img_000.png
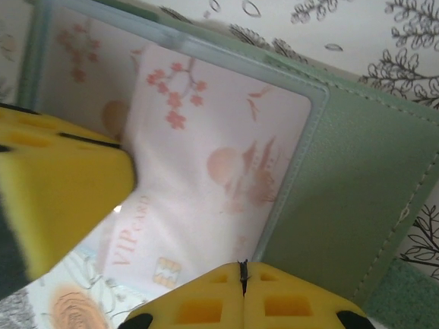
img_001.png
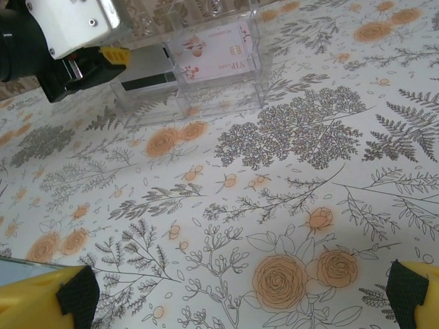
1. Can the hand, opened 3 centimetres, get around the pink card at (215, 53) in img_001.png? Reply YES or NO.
NO
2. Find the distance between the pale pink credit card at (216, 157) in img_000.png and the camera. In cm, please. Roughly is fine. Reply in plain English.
It's 10 centimetres away.
